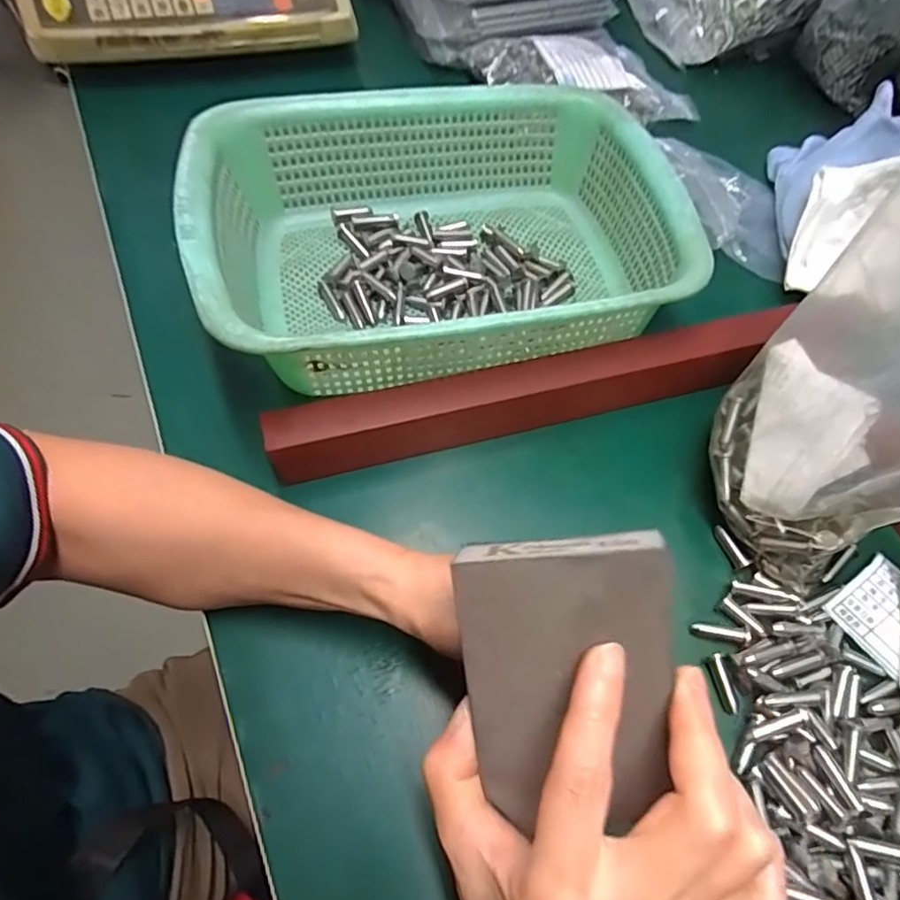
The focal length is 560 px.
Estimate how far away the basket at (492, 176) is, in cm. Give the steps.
Opposite edges: (180, 260), (693, 202)
True size ≈ 34.6 cm
Size in pixels = √((693 - 180)² + (260 - 202)²) = 516 px
Distance = focal length · true size / size in pixels = 560 · 34.6 / 516 = 37.6 cm
